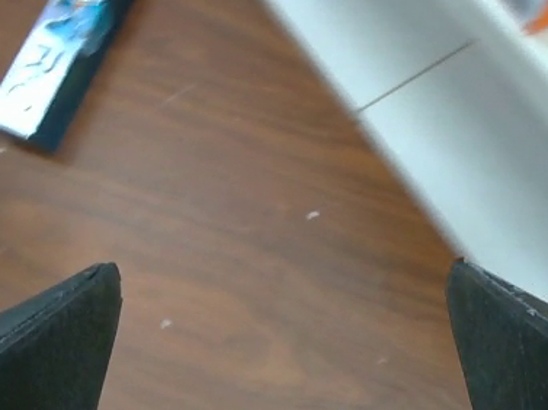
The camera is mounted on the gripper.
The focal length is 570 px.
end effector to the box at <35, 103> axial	0.27 m
